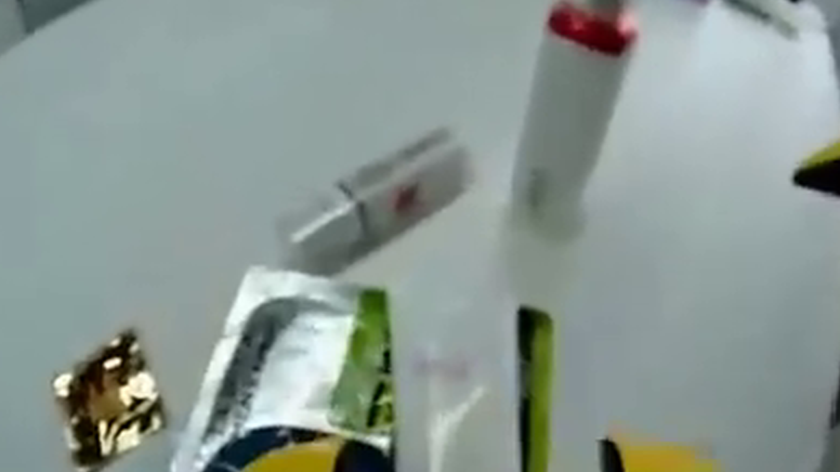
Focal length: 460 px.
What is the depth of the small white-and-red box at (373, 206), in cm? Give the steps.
Physical size ≈ 4.2 cm
Edges: (354, 173), (393, 238)
Size in the image = √((393 - 354)² + (238 - 173)²) = 76 px
Distance from the camera = focal length × physical size / size in the image = 460 × 4.2 / 76 = 25.4 cm
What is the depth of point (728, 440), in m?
0.188
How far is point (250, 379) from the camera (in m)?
0.188
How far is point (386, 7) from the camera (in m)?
0.480
